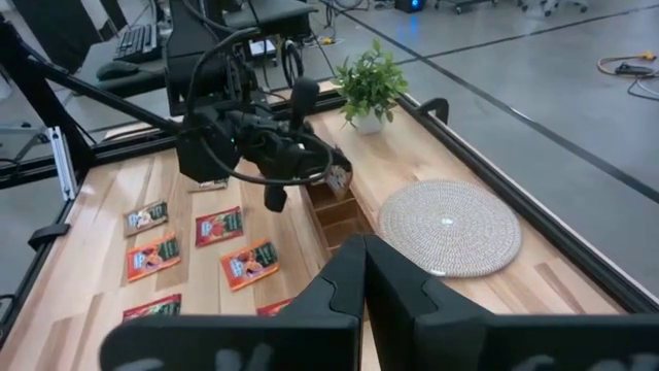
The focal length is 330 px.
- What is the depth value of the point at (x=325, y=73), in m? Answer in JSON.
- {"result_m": 3.207}
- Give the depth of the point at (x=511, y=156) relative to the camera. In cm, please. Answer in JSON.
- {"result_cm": 197.2}
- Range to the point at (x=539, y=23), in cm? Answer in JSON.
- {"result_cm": 376.4}
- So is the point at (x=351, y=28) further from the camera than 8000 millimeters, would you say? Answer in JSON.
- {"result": false}
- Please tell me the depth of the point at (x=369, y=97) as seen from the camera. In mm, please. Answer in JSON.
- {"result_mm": 641}
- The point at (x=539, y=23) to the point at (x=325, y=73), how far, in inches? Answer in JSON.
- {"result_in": 102.5}
